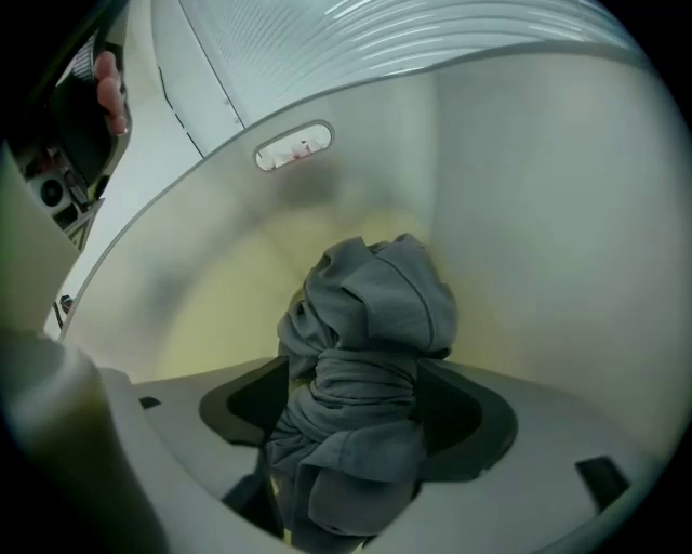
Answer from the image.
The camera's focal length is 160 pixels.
* **camera range to point (244, 378):** 5.3 centimeters
